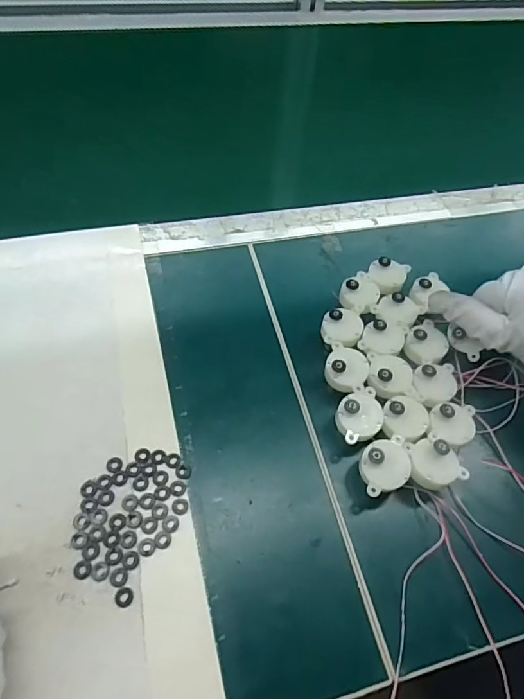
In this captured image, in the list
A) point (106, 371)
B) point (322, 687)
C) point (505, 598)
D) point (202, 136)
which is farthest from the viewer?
point (202, 136)

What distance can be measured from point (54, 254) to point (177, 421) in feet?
0.653

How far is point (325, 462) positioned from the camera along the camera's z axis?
321 mm

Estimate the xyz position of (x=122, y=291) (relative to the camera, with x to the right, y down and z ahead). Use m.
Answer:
(-0.119, -0.050, 0.386)

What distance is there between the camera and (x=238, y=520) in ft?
0.969

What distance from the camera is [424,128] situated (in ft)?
3.014

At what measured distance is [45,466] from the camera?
0.305 metres

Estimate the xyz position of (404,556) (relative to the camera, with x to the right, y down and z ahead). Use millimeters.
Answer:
(92, 133, 289)

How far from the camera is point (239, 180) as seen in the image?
2.960 feet

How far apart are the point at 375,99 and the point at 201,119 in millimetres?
353

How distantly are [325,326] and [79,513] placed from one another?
0.218 meters

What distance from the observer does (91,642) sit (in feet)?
0.823

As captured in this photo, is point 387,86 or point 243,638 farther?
point 387,86

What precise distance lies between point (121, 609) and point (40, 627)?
0.045 meters

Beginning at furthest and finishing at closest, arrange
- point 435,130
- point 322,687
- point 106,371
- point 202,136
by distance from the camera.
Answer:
point 435,130
point 202,136
point 106,371
point 322,687

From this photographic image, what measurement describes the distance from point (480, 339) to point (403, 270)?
8.8 cm

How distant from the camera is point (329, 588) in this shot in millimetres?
281

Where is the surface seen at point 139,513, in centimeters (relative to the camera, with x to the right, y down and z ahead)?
(-7.9, 10.6, 28.9)

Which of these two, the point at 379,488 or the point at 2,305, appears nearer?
the point at 379,488

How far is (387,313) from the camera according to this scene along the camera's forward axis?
1.201 feet

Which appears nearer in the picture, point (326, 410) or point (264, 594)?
point (264, 594)

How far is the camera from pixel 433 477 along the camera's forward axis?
0.959ft

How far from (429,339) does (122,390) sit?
24.0 cm
